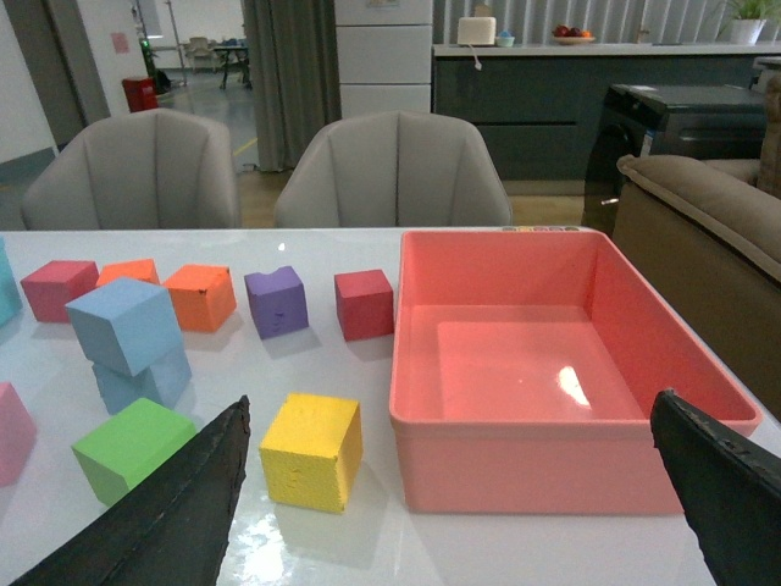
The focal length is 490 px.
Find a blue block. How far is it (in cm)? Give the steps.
Location: (126, 326)
Opposite edges: (82, 347), (172, 305)
Size in pixels = sqrt((172 - 82)**2 + (347 - 305)**2) = 99 px
True size ~ 8.5 cm
Distance from the camera = focal length * true size / size in pixels = 490 * 8.5 / 99 = 42.1 cm
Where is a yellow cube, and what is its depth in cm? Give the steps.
Location: (313, 442)
Opposite edges: (302, 505), (320, 396)
Size in pixels = sqrt((320 - 302)**2 + (505 - 396)**2) = 110 px
True size ~ 8.4 cm
Distance from the camera = focal length * true size / size in pixels = 490 * 8.4 / 110 = 37.4 cm
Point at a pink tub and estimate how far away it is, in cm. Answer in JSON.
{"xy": [538, 348], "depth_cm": 55.5}
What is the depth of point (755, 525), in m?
0.074
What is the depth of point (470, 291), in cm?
62.8
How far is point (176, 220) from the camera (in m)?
1.056
